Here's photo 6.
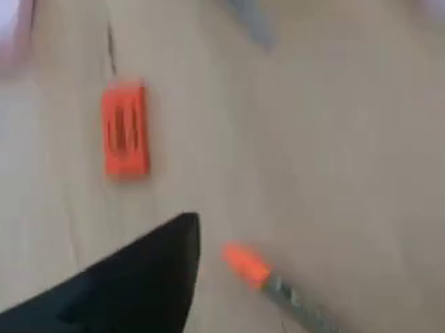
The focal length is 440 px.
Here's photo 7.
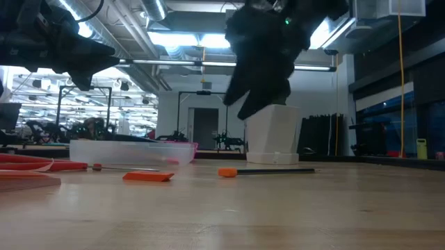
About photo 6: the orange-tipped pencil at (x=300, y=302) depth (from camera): 192 millimetres.
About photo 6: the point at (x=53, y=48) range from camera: 261 millimetres.
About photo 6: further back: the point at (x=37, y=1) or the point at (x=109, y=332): The point at (x=37, y=1).
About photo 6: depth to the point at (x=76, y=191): 236 millimetres.
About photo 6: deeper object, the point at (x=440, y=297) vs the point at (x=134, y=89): The point at (x=134, y=89).
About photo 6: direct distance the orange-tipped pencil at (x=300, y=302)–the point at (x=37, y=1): 223 millimetres.
